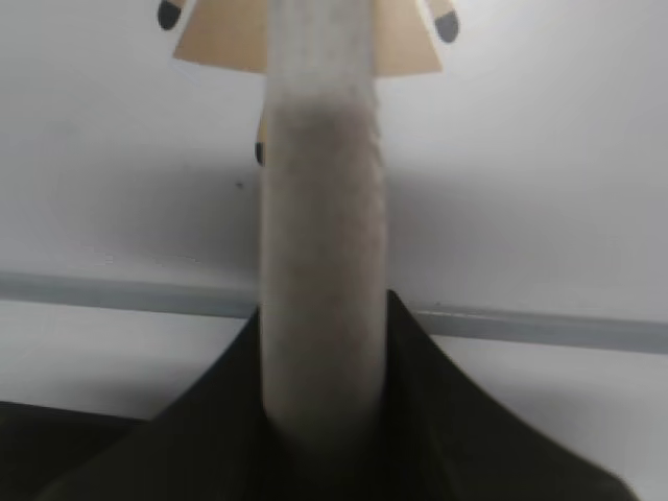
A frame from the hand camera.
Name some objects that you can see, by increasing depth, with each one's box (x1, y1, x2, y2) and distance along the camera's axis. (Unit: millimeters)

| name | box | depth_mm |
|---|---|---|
| white panel | [0, 0, 668, 321] | 117 |
| white panel | [0, 302, 668, 501] | 134 |

